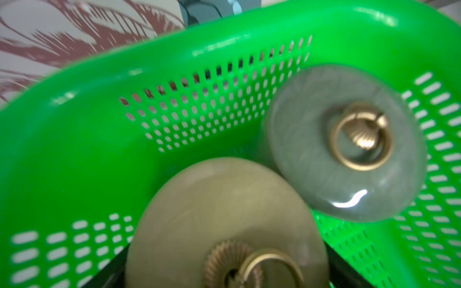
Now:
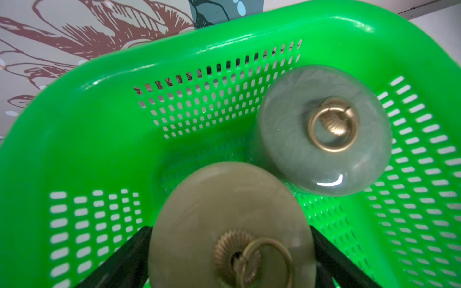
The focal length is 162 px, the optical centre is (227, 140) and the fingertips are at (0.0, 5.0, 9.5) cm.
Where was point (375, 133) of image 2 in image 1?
[409, 145]
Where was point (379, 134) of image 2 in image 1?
[413, 146]
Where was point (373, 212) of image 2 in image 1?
[402, 235]
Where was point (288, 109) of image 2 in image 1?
[303, 116]
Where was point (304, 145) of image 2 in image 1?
[324, 160]
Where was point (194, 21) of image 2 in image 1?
[185, 24]
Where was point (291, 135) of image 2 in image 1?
[307, 147]
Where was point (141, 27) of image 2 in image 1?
[125, 32]
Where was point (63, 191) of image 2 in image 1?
[32, 231]
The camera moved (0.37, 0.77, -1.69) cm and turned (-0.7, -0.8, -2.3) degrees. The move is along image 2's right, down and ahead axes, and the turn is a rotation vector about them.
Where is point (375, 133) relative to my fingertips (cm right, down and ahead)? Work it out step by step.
Same point in image 1: (409, 145)
Lens distortion: small
Without the rotation = (409, 145) rotated by (0.7, 0.8, 2.3) degrees = (414, 151)
Parallax in x = 414 - 375 = 39 px
Pixels from centre = 414 - 227 = 187 px
Depth = (focal length * move right - pixels from centre * move ahead) / parallax = (162 * 0.37 - 187 * (-1.69)) / 39 = (59.94 - (-316.03)) / 39 = 375.97 / 39 = 9.6 cm
Right of the camera = (x - centre x) * depth / focal length = (375 - 227) * 9.6 / 162 = 8.8 cm
Down from the camera = (y - centre y) * depth / focal length = (133 - 140) * 9.6 / 162 = -0.4 cm
From the fingertips = (right, down, depth) - fingertips = (8.8, -0.4, 9.6) - (0.0, 5.0, 9.5) = (8.8, -5.4, 0.1) cm
Between the fingers? no
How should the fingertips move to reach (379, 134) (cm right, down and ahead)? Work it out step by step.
Same point in image 1: (413, 146)
Lens distortion: small
Without the rotation = (413, 146) rotated by (0.7, 0.8, 2.3) degrees = (418, 152)
Parallax in x = 418 - 379 = 39 px
Pixels from centre = 418 - 227 = 191 px
Depth = (focal length * move right - pixels from centre * move ahead) / parallax = (162 * 0.37 - 191 * (-1.69)) / 39 = (59.94 - (-322.79)) / 39 = 382.73 / 39 = 9.8 cm
Right of the camera = (x - centre x) * depth / focal length = (379 - 227) * 9.8 / 162 = 9.2 cm
Down from the camera = (y - centre y) * depth / focal length = (134 - 140) * 9.8 / 162 = -0.4 cm
From the fingertips = (right, down, depth) - fingertips = (9.2, -0.4, 9.8) - (0.0, 5.0, 9.5) = (9.2, -5.4, 0.3) cm
Between the fingers? no
